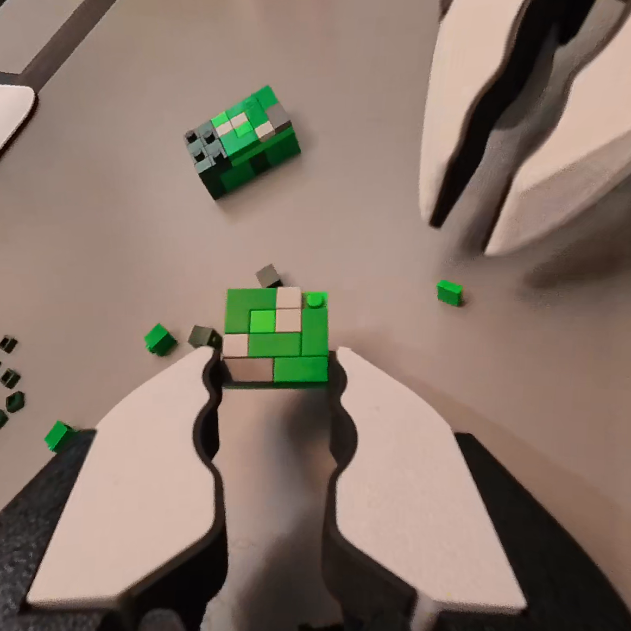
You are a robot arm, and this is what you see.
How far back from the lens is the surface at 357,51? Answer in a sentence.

It's 9.8 inches away.

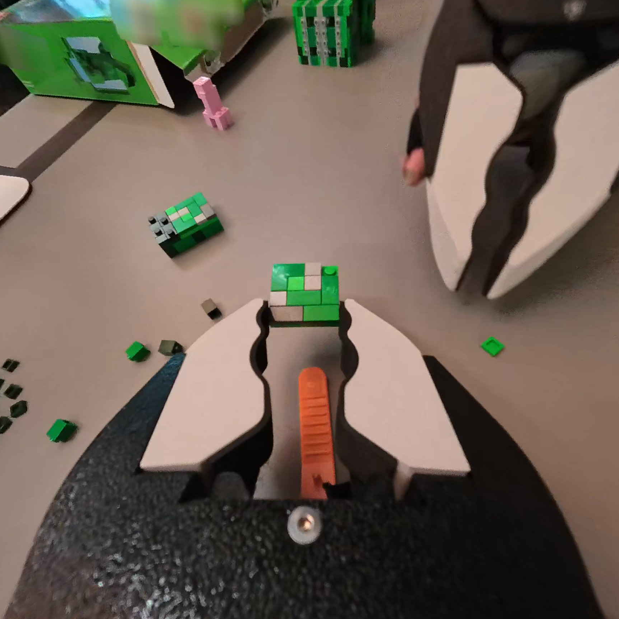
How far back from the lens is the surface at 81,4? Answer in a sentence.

It's 13.1 inches away.

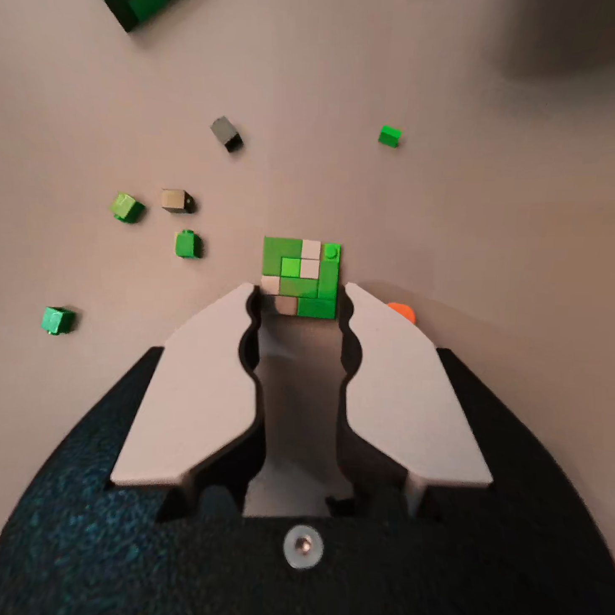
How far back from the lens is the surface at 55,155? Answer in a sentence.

It's 6.0 inches away.

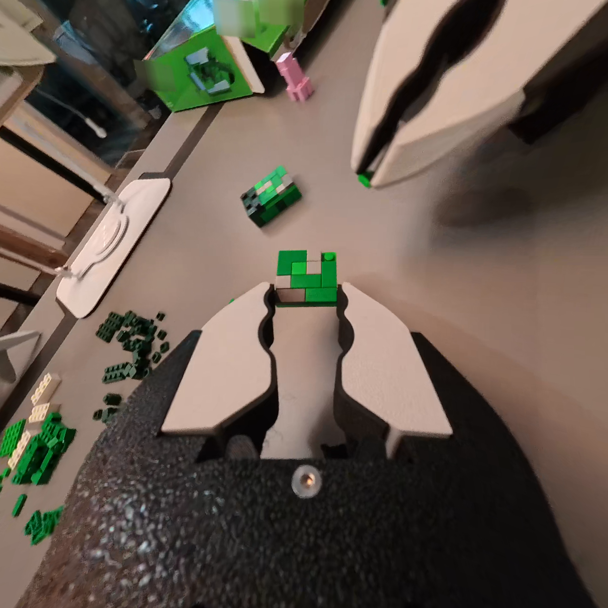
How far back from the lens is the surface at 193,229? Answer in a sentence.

It's 11.4 inches away.

